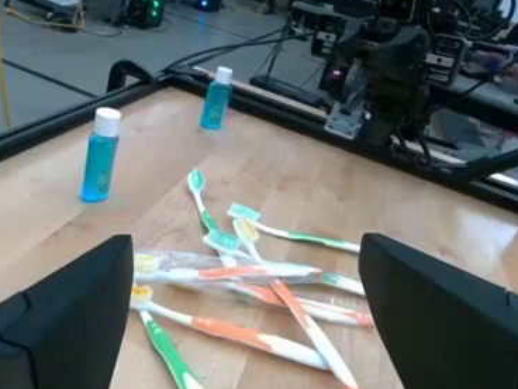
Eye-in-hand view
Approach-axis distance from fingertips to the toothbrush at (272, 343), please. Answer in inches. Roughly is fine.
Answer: About 7 in along the axis.
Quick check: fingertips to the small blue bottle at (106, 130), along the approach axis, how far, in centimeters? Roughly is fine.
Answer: 31 cm in the pointing direction.
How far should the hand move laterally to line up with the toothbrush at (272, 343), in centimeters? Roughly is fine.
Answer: 4 cm to the right or so.
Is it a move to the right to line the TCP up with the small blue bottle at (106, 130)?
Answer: no
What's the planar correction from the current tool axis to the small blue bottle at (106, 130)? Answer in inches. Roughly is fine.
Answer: It's 4 in to the left and 2 in down.
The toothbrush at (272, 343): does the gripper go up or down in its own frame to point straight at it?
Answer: In the gripper's frame, the vertical direction toward the toothbrush at (272, 343) is down.
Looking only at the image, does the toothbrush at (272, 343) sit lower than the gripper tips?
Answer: Yes.
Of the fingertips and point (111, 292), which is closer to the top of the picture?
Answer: The fingertips are closer to the top edge than point (111, 292).
